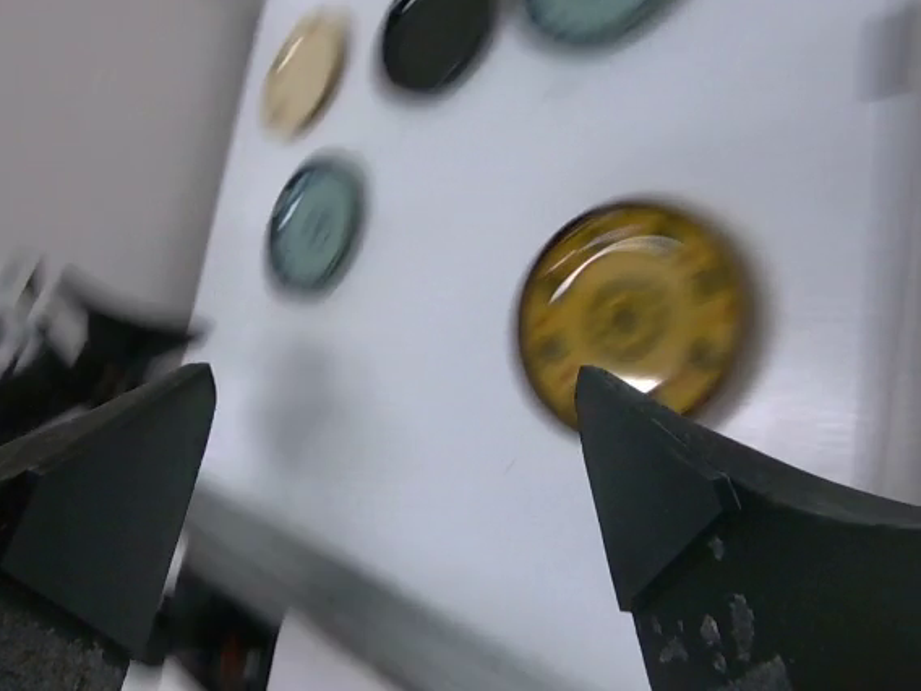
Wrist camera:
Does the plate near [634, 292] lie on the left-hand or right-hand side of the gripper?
right
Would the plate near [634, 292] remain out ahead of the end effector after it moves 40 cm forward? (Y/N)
N
